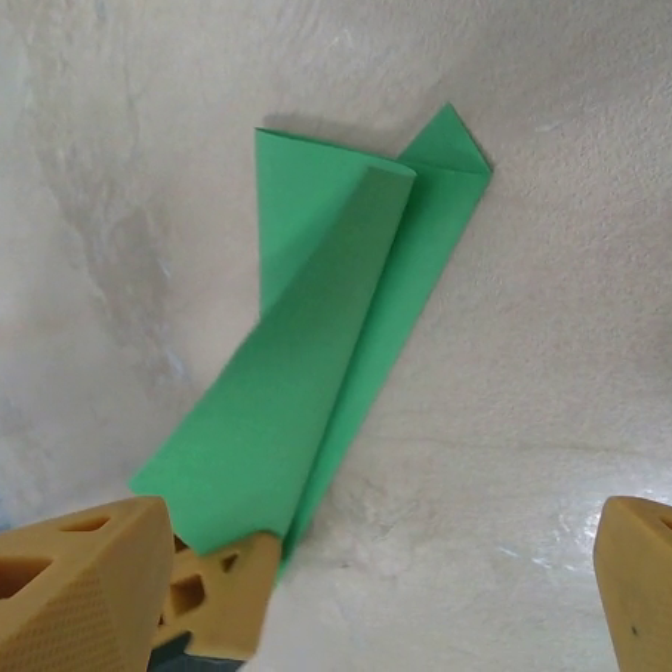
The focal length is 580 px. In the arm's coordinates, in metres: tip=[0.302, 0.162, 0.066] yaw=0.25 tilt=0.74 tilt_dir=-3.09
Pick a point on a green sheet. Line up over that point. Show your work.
Green sheet: at (358, 227)
Where the gripper would land: (546, 403)
Gap right in the picture ~ -0.044 m
Gap up in the picture ~ 0.037 m
Picture right, in the arm's axes = (cos(yaw), sin(yaw)) = (cos(0.25), sin(0.25)) = (0.969, 0.247)
Picture up, in the arm's axes = (-sin(yaw), cos(yaw)) = (-0.247, 0.969)
Move = gap right * picture right + gap up * picture up = -0.044 * (0.969, 0.247) + 0.037 * (-0.247, 0.969) = (-0.052, 0.025) m
Target = tip + move = (0.302, 0.162) + (-0.052, 0.025) = (0.250, 0.187) m
Length of the move = sqrt((-0.052)**2 + 0.025**2) = 0.058 m
Lined up to begin with (within 0.02 m)? 0.058 >= 0.02, so no
